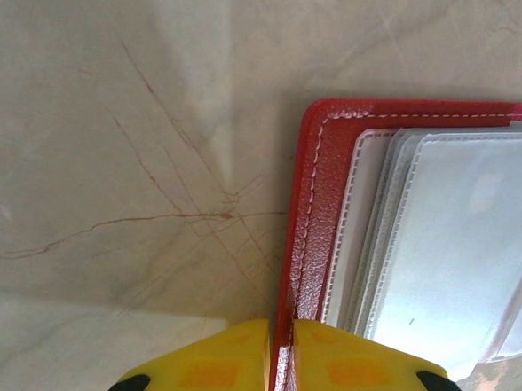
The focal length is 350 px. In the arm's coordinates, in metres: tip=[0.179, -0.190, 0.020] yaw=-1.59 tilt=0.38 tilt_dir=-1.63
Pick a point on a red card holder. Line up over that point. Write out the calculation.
Red card holder: pixel (334, 123)
Going straight down, the gripper lands at: (280, 334)
Offset right in the picture ≈ 0.013 m
Offset up in the picture ≈ 0.056 m
Picture right, in the arm's axes = (cos(yaw), sin(yaw)) = (cos(-1.59), sin(-1.59)) = (-0.019, -1.000)
Picture up, in the arm's axes = (-sin(yaw), cos(yaw)) = (1.000, -0.019)
Move = offset right * picture right + offset up * picture up = 0.013 * (-0.019, -1.000) + 0.056 * (1.000, -0.019) = (0.056, -0.014) m
New position = tip + move = (0.179, -0.190) + (0.056, -0.014) = (0.235, -0.204) m
Distance to move = sqrt(0.056^2 + (-0.014)^2) = 0.058 m
Lined up before moving (within 0.02 m)? 0.058 >= 0.02, so no
